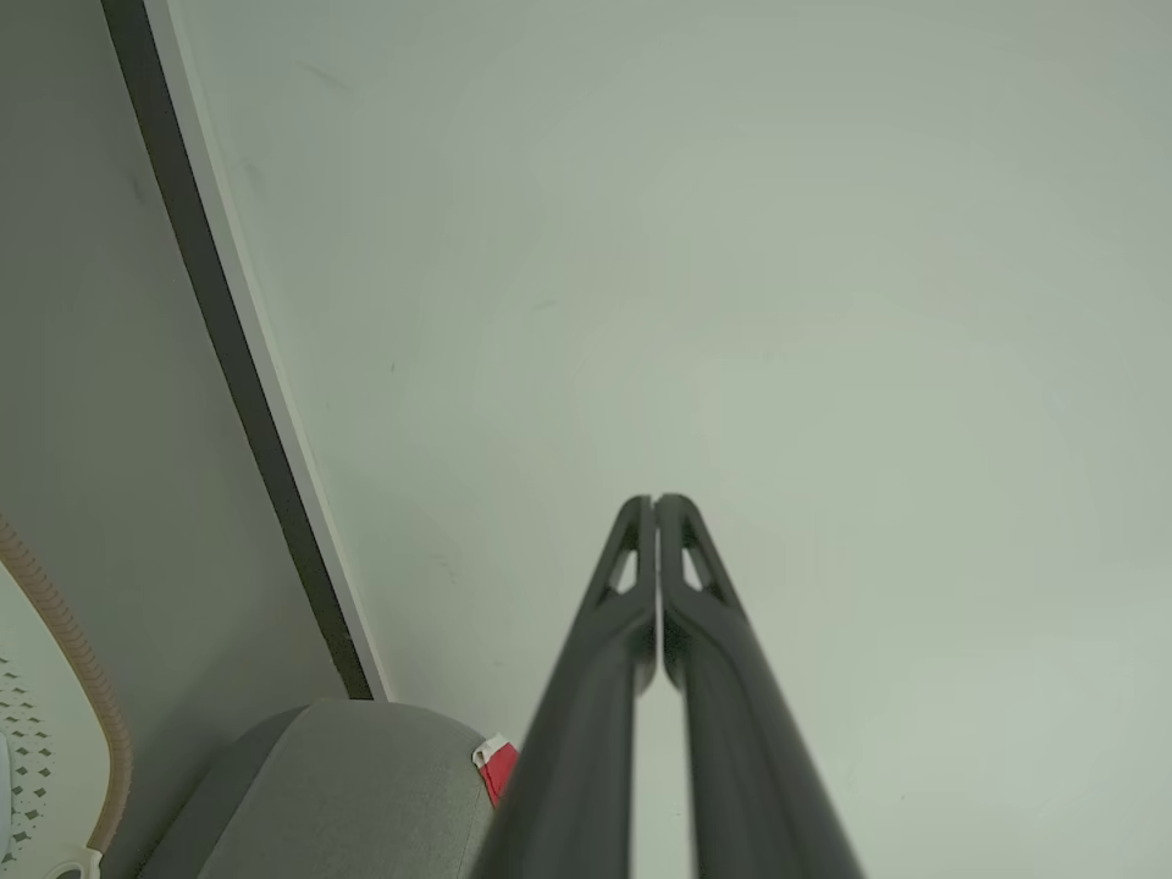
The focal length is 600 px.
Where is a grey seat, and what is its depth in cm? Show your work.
Location: (341, 797)
Edges: (197, 790), (484, 790)
Apparent size = 484 - 197 = 287 px
Actual size ≈ 29.5 cm
Depth = focal length · actual size / apparent size = 600 · 29.5 / 287 = 61.7 cm
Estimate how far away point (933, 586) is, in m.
0.806
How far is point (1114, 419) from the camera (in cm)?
67.0
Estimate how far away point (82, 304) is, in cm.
49.5
